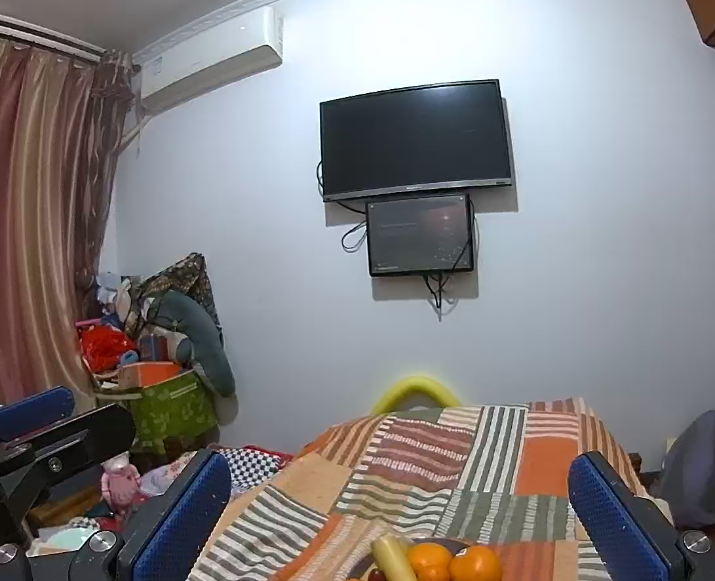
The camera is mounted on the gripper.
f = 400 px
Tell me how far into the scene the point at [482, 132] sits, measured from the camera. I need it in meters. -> ~1.38 meters.
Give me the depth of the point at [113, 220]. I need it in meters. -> ~2.04 meters.
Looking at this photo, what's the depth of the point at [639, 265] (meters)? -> ~1.28 meters.
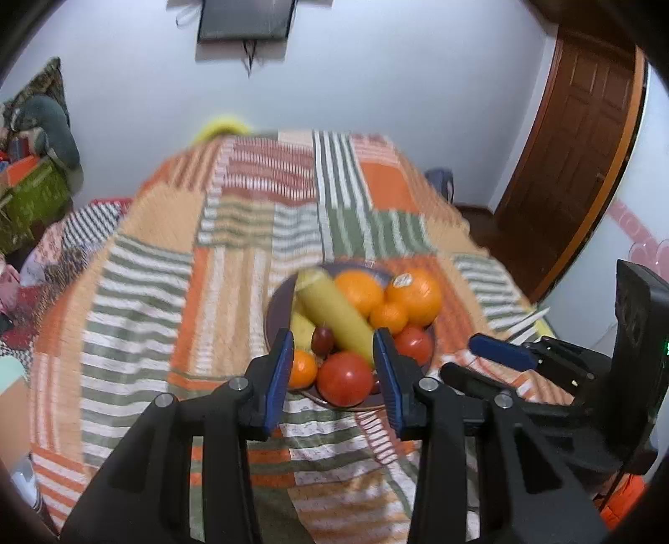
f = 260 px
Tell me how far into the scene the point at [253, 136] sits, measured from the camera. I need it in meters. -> ~0.50 meters.
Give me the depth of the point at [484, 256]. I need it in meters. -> ~0.45 meters.
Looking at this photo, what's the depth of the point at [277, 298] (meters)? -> ~0.28 meters.
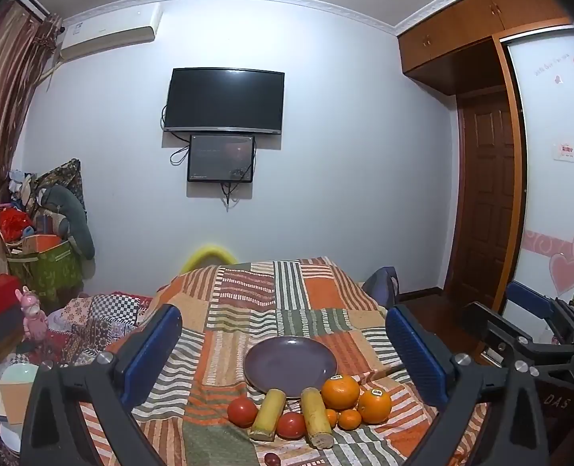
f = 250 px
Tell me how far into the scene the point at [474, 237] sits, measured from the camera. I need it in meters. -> ~1.73 meters.
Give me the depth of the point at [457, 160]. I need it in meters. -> ~1.87 meters.
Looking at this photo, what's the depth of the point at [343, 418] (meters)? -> ~0.30 meters.
